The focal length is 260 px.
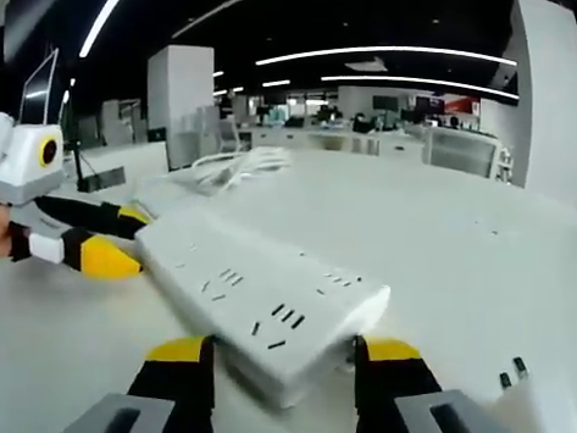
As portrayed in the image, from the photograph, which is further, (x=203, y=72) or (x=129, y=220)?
(x=203, y=72)

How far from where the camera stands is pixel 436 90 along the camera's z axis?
446.5 centimetres

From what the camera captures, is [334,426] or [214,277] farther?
[214,277]

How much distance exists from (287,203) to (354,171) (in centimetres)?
29.5

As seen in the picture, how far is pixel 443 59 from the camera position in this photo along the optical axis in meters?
3.693

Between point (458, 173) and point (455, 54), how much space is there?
4560mm

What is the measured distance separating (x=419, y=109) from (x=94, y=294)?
517.7 centimetres

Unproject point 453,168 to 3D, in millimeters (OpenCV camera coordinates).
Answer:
(906, -270, 1198)

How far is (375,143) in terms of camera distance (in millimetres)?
2262

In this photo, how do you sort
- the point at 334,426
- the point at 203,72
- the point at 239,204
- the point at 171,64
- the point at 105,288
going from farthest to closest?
the point at 203,72 > the point at 171,64 > the point at 239,204 > the point at 105,288 > the point at 334,426

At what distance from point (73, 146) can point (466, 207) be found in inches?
70.60

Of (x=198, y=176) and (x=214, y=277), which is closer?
(x=214, y=277)

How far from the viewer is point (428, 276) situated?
185 mm

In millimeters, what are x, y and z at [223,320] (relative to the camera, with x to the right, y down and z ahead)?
(-30, 49, 112)

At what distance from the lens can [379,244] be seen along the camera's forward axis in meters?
0.240

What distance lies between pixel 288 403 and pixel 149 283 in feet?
0.465

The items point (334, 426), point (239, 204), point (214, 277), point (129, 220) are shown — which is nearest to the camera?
point (334, 426)

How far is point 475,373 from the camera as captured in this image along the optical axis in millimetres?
93

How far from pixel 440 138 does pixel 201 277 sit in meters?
1.407

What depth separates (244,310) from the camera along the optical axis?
0.116 metres

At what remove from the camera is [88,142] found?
3937mm

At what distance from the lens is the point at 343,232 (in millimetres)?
267

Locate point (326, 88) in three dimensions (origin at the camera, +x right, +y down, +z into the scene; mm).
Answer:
(817, -2757, 5028)
